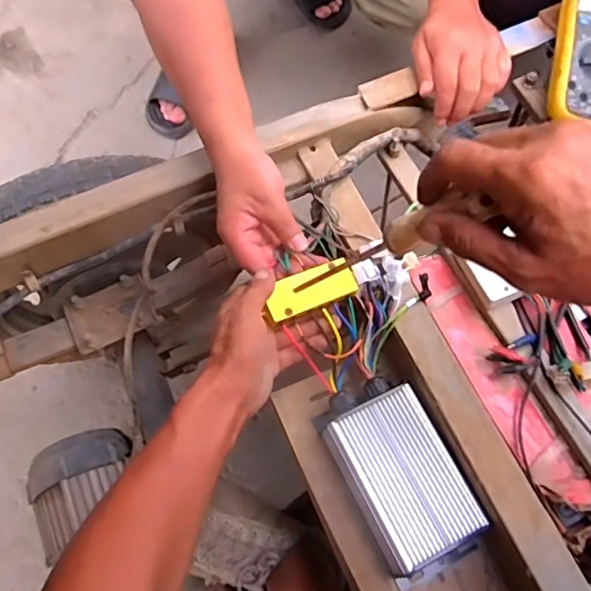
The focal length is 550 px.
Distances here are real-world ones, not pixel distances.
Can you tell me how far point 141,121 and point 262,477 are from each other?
784 millimetres

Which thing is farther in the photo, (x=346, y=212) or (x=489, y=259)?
(x=346, y=212)

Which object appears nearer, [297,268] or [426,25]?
[297,268]

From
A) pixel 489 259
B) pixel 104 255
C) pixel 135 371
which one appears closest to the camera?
pixel 489 259

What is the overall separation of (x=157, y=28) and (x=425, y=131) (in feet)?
1.117

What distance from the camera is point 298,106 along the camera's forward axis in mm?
1202

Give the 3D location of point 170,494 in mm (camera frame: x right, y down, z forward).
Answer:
(-82, 131, 364)

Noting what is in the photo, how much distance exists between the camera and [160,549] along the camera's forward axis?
1.109 ft

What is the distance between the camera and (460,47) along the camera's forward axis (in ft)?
2.013

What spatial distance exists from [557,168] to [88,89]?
1.223m

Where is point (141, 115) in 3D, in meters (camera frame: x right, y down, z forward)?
(-0.329, -0.386, 1.228)

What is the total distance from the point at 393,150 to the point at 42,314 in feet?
1.936

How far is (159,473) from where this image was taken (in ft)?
1.228

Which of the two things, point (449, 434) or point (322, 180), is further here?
point (322, 180)

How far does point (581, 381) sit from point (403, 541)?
0.226 m

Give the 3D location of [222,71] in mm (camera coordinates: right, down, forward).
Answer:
(-73, -225, 572)

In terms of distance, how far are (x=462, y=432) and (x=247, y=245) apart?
272 millimetres

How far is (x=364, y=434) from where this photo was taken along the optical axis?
520 mm

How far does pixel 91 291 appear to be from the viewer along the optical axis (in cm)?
76.8

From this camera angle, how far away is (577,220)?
253 mm

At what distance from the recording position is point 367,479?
50.2 centimetres

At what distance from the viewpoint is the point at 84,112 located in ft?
4.072

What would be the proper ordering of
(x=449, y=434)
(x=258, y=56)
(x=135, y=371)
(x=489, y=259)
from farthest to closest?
(x=258, y=56) > (x=135, y=371) > (x=449, y=434) > (x=489, y=259)
